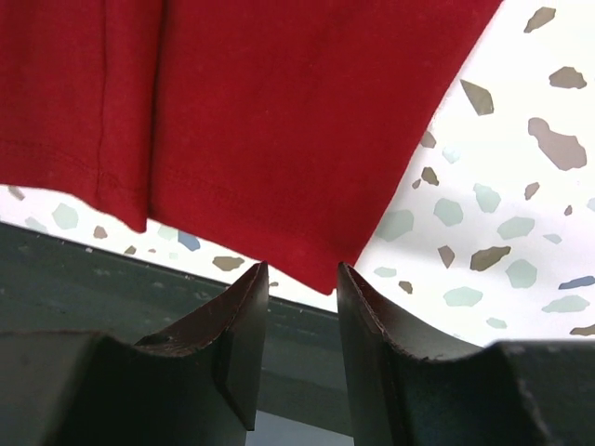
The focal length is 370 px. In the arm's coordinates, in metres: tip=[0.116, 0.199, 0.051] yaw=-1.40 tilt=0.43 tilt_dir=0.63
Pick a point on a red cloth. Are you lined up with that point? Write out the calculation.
Red cloth: at (294, 107)
Going straight down, the gripper lands at: (318, 227)
Error right in the image: about -0.011 m
Error up in the image: about 0.058 m
Image right, in the arm's axes = (cos(yaw), sin(yaw)) = (cos(-1.40), sin(-1.40)) = (0.170, -0.985)
Image up, in the arm's axes = (-sin(yaw), cos(yaw)) = (0.985, 0.170)
Move = error right * image right + error up * image up = -0.011 * (0.170, -0.985) + 0.058 * (0.985, 0.170) = (0.055, 0.021) m
New position = tip + move = (0.116, 0.199) + (0.055, 0.021) = (0.171, 0.220) m
Length of the move = sqrt(0.055^2 + 0.021^2) = 0.059 m
Lined up (within 0.02 m)? 0.059 >= 0.02, so no
